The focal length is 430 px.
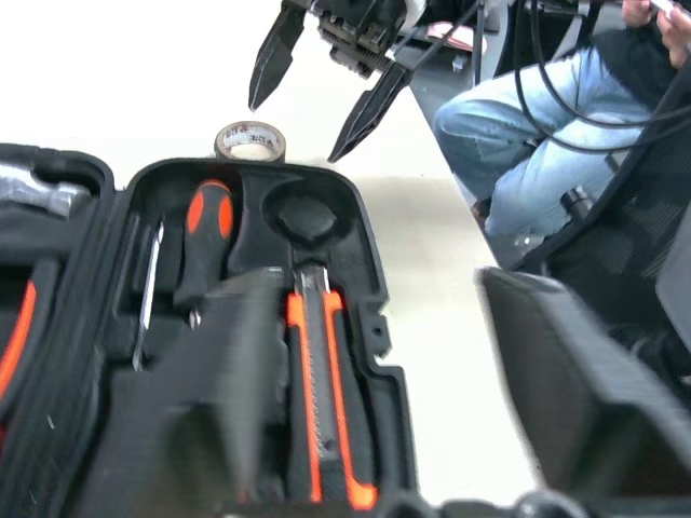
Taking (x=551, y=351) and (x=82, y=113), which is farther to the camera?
(x=82, y=113)

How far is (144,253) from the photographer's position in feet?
0.759

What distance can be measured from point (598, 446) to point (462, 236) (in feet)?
0.809

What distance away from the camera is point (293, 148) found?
1.063 ft

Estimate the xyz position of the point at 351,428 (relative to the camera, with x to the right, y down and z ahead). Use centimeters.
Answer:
(0.3, 7.5, 18.8)

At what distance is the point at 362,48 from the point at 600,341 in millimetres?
238

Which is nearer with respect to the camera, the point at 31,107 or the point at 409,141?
the point at 31,107

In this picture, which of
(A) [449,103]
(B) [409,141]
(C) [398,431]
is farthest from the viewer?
(A) [449,103]

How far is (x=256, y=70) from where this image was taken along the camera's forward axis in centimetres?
28.0

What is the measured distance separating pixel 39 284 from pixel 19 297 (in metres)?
0.016

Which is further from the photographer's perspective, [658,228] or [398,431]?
[658,228]

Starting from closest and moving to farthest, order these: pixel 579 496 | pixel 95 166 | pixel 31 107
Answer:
pixel 579 496 < pixel 95 166 < pixel 31 107

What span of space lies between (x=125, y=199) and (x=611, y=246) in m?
0.585

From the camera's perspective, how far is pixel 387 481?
0.179 metres

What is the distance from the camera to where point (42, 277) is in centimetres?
20.3

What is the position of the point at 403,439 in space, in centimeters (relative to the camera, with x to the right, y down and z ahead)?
(2.6, 7.9, 18.8)

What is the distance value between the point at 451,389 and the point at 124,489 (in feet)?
0.649

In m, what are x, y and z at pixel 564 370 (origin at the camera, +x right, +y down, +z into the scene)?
(0.036, 0.018, 0.069)

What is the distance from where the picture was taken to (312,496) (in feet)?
0.565

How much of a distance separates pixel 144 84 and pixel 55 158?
0.114 meters

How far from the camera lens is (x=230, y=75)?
36.1 centimetres

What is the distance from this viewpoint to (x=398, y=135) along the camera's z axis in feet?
1.202

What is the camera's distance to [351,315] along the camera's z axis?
224 mm
